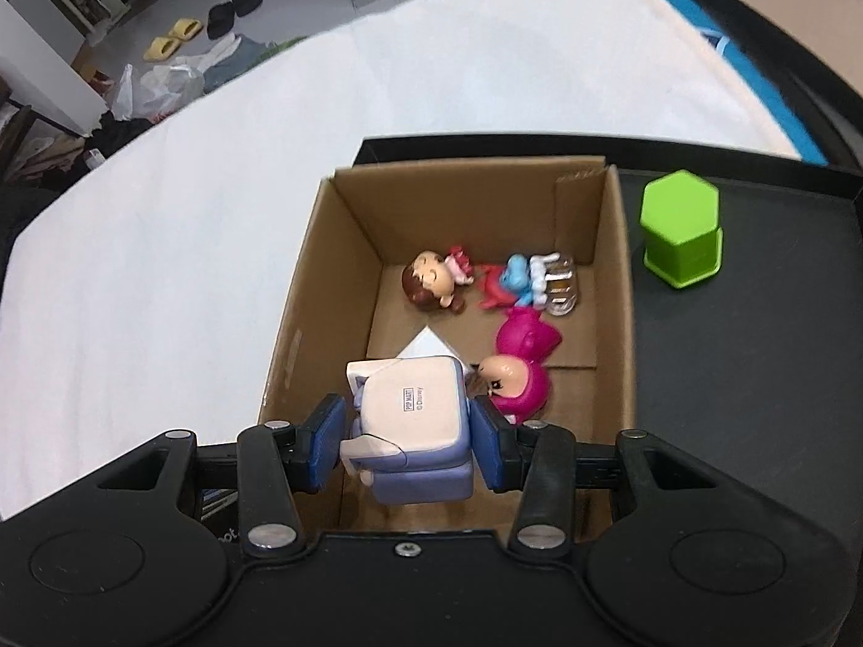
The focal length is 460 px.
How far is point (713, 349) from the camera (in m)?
0.232
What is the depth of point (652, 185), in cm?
23.6
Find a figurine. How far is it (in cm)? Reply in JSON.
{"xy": [430, 280], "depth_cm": 26.6}
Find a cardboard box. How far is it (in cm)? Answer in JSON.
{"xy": [376, 216], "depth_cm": 27.2}
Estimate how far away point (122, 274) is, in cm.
41.8
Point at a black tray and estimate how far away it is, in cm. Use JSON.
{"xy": [762, 375], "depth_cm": 21.5}
